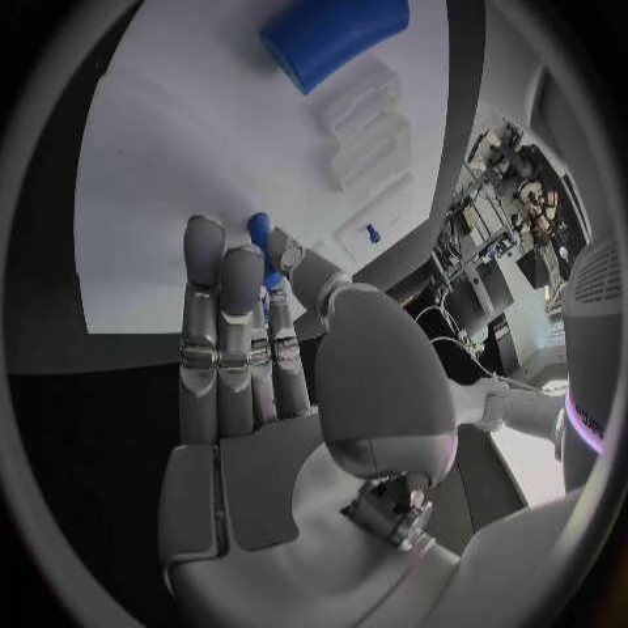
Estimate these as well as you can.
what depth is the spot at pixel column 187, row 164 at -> About 0.072m.
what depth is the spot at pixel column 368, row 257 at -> About 0.316m.
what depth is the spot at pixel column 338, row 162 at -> About 0.123m.
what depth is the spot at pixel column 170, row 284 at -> About 0.136m.
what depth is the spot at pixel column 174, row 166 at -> About 0.068m.
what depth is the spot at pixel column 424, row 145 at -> About 0.134m.
